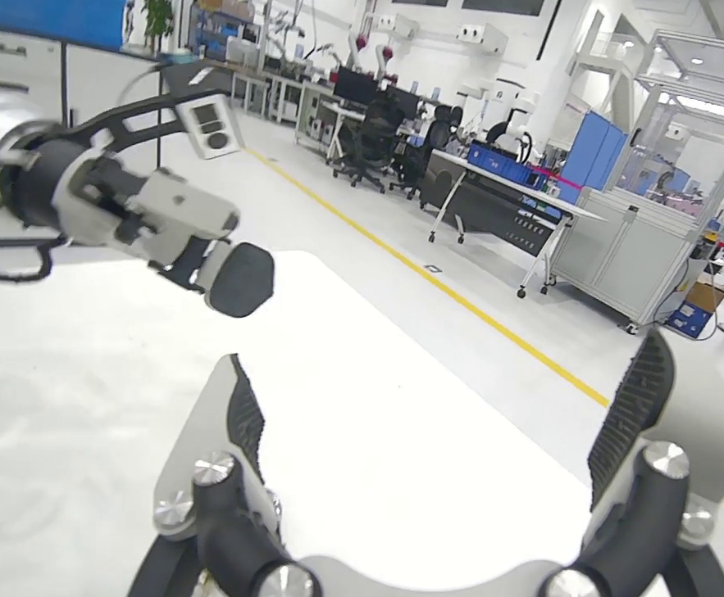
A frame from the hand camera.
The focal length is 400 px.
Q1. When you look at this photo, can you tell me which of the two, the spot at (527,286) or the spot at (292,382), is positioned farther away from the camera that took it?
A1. The spot at (527,286).

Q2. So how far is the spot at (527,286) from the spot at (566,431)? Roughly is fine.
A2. 181 cm.

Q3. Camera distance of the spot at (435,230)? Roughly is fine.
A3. 396 cm.

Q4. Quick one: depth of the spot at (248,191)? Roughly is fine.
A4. 371 cm.

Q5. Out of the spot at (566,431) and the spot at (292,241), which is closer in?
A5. The spot at (566,431).

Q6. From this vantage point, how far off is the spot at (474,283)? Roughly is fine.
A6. 293 cm.

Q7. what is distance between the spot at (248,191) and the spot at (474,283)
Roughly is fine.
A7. 218 cm.

